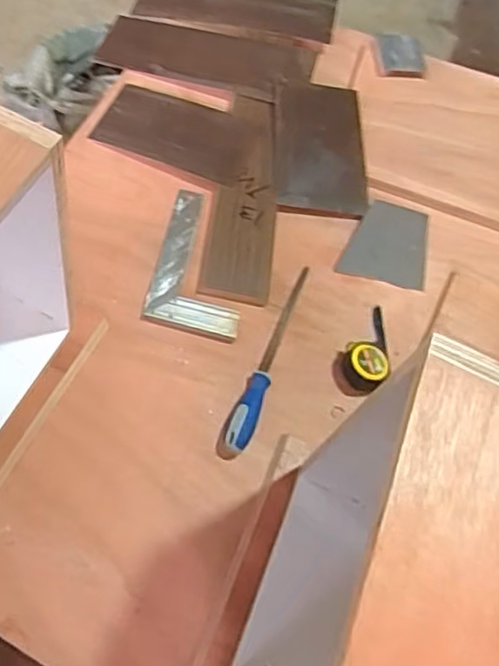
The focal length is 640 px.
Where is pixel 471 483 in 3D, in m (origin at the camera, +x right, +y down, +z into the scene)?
(0.139, 0.091, 0.487)

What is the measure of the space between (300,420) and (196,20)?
0.80 m

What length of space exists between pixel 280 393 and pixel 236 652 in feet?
0.97

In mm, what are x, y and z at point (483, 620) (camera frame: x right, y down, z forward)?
(131, 160, 460)

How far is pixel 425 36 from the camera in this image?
183.8cm

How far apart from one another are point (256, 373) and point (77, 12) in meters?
1.37

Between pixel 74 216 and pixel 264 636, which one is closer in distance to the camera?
pixel 264 636

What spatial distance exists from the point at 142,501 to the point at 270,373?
240mm

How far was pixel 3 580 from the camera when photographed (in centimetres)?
78.9

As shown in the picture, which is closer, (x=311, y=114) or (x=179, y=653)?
(x=179, y=653)

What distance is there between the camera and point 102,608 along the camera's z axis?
2.631 feet

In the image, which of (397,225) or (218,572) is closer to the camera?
(218,572)

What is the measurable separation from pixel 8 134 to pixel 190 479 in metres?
0.51

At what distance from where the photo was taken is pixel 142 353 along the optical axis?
3.049 feet

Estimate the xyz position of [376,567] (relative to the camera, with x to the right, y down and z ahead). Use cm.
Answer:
(7.2, 13.7, 46.1)

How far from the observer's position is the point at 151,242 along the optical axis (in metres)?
1.01

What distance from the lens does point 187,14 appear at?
1.20 metres

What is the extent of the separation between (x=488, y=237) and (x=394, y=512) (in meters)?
0.72

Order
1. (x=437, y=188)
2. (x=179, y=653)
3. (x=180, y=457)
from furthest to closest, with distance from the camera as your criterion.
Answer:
1. (x=437, y=188)
2. (x=180, y=457)
3. (x=179, y=653)

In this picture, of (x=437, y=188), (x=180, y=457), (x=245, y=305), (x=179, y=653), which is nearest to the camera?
(x=179, y=653)

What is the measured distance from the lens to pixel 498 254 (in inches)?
42.16

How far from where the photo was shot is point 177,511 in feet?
2.82

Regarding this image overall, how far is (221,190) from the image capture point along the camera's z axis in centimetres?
104.4
